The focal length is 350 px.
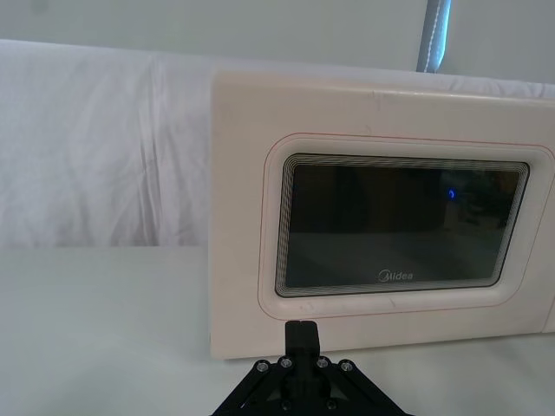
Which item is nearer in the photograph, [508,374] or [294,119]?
[294,119]

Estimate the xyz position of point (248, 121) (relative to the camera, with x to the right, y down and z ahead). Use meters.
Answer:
(-0.021, -0.059, 0.235)

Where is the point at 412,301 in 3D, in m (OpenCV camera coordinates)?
(0.126, 0.088, 0.325)

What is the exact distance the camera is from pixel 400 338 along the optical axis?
0.336 metres

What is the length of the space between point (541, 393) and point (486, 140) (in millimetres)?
233

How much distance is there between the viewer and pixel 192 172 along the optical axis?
599 mm

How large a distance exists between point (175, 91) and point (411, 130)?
42.4 cm

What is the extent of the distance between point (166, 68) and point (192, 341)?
1.395ft

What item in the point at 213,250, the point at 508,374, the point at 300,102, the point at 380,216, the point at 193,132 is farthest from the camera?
the point at 193,132

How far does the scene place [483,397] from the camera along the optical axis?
0.298 metres

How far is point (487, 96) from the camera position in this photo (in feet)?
0.897

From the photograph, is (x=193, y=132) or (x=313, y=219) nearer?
(x=313, y=219)

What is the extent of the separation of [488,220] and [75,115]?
1.943 ft

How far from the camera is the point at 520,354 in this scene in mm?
352

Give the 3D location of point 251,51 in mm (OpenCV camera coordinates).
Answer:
(-64, -360, 783)

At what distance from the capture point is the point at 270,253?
0.912 ft

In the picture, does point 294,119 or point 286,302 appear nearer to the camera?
point 294,119

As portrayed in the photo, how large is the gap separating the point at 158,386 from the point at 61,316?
6.51 inches

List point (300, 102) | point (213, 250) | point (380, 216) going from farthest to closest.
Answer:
point (380, 216) > point (213, 250) > point (300, 102)

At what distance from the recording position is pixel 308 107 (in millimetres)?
241

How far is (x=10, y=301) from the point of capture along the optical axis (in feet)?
1.318

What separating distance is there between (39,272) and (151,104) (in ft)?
0.984

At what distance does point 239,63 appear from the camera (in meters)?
0.575
